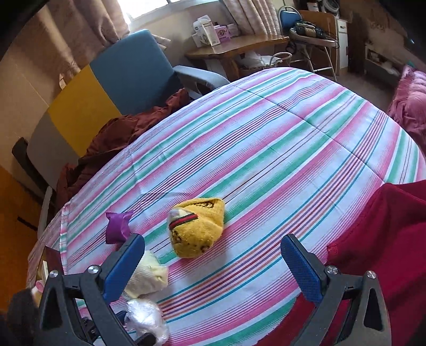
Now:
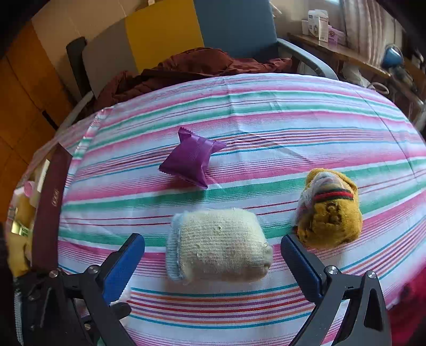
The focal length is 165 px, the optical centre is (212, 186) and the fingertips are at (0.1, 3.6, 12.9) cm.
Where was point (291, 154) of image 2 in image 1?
[174, 195]
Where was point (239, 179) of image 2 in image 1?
[147, 230]
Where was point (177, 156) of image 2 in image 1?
[109, 232]
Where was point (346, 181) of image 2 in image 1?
[198, 202]
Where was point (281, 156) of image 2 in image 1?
[168, 200]
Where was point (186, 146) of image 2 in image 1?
[111, 225]
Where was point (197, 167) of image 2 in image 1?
[121, 235]
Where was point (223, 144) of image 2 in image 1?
[132, 212]
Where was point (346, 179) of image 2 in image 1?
[198, 201]
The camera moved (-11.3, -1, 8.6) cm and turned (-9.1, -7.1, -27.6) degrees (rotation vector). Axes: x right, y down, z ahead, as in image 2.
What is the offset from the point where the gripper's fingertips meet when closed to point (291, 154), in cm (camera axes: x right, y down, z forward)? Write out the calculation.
In image 1: (174, 195)
Lens distortion: too large to triangulate
Depth ≈ 17.5 cm
Right of the camera ≈ 9.4 cm
Down from the camera ≈ -3.7 cm
Offset = (right, down, depth) - fingertips = (9.4, -3.7, 17.5) - (0.1, 3.6, 12.9) = (9.3, -7.3, 4.6) cm
Is that point where the fingertips would close? no
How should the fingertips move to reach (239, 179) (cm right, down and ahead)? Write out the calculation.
In image 1: (147, 230)
Lens distortion: too large to triangulate
Depth ≈ 17.1 cm
Right of the camera = (x - centre x) * depth / focal length = (239 - 212) * 17.1 / 165 = 2.8 cm
Down from the camera = (y - centre y) * depth / focal length = (179 - 186) * 17.1 / 165 = -0.7 cm
Offset = (right, down, depth) - fingertips = (2.8, -0.7, 17.1) - (0.1, 3.6, 12.9) = (2.7, -4.3, 4.2) cm
Is that point where the fingertips would close? no
